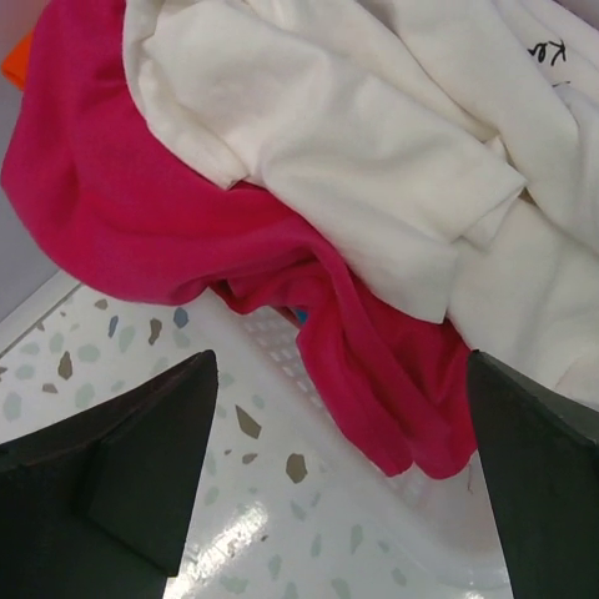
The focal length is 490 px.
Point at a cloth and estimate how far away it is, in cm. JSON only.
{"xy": [115, 209], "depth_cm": 23.2}
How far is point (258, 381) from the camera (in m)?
0.232
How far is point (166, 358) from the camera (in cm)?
35.1
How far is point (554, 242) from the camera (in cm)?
22.8
